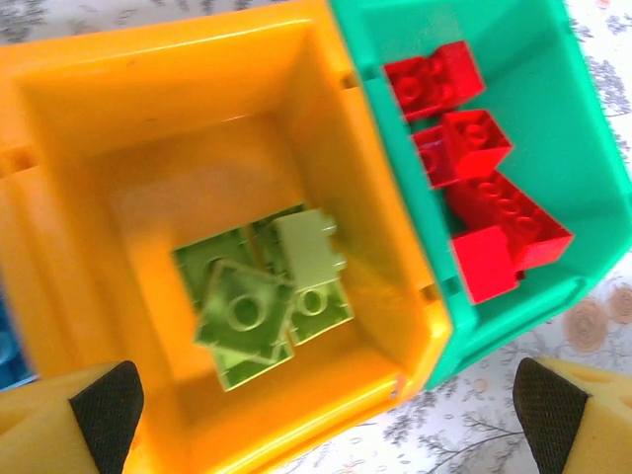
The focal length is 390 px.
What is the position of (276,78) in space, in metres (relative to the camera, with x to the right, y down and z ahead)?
(-0.019, -0.073, 0.175)

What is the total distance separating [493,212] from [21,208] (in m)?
0.202

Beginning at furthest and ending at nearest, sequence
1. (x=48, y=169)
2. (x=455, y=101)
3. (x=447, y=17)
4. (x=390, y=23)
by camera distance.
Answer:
(x=455, y=101)
(x=447, y=17)
(x=390, y=23)
(x=48, y=169)

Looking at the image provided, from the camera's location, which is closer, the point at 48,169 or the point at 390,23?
the point at 48,169

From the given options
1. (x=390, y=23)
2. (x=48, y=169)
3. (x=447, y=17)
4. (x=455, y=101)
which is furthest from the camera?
(x=455, y=101)

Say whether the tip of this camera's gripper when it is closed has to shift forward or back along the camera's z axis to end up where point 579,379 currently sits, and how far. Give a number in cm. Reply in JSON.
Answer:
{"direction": "back", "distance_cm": 1.7}

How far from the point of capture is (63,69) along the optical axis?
0.120 meters

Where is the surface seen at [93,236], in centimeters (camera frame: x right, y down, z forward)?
(-8.3, 0.0, 14.0)

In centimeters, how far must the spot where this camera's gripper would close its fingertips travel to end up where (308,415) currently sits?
8.5

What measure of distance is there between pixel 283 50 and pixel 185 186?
8.5 cm

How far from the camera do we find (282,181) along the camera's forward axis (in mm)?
213

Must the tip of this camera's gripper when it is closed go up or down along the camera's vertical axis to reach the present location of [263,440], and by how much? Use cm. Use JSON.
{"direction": "down", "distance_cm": 5.1}

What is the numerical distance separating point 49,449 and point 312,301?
0.133 m

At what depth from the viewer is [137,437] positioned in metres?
0.115

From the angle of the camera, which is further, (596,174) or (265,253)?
(596,174)

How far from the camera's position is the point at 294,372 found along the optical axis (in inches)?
8.08

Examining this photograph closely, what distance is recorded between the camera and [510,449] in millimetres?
241

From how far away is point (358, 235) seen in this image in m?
0.177

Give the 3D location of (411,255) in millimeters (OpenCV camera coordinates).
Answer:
(35, 7, 148)

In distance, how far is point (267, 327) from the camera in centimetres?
14.9

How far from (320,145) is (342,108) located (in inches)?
1.31

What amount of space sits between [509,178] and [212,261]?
0.629ft

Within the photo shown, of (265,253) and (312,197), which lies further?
(312,197)

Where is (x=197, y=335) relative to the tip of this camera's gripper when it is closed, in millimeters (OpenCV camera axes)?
(-46, 1, 44)

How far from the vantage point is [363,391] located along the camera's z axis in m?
0.174

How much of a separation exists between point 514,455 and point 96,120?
0.970 ft

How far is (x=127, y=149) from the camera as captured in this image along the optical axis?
0.622 feet
